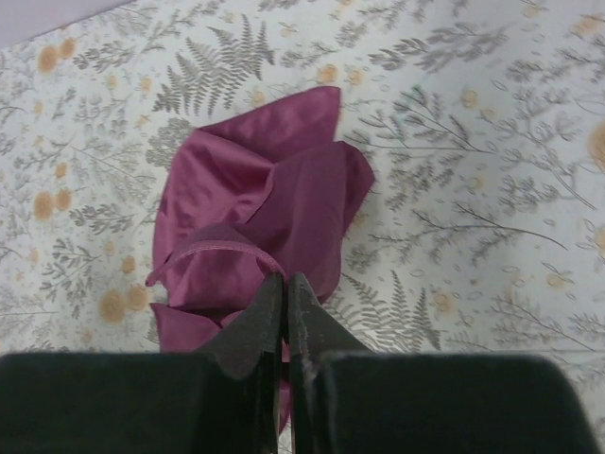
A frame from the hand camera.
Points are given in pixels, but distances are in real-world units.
line length the spot at column 22, row 192 to the spot at column 491, row 34 - 23.0 inches.
depth offset the spot at column 171, row 25 relative to the spot at column 491, row 34 - 5.3 inches.
closer to camera (the spot at column 353, row 235 vs the spot at column 241, row 24) - The spot at column 353, row 235.
the spot at column 288, row 122 camera range - 15.0 inches.
3D dist the spot at column 249, row 172 to the spot at column 353, row 235 - 4.5 inches.
measured depth of the spot at column 249, row 172 - 15.1 inches.
line length the spot at column 171, row 25 to the spot at column 288, row 122 - 8.0 inches.
